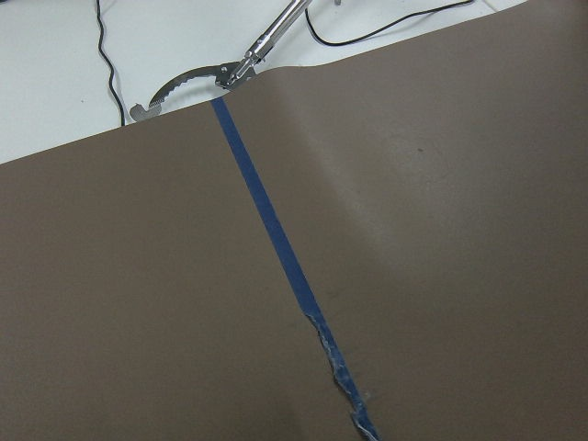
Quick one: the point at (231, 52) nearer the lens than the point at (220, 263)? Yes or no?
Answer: no
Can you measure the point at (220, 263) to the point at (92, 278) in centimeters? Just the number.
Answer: 8.2
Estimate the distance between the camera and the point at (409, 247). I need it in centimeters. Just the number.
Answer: 26.9
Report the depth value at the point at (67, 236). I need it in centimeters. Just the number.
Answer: 28.9
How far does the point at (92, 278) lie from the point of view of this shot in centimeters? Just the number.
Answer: 27.1
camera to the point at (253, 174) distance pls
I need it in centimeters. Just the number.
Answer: 30.7
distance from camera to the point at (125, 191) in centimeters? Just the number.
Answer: 30.6
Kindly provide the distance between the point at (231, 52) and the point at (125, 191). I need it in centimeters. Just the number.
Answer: 31.9
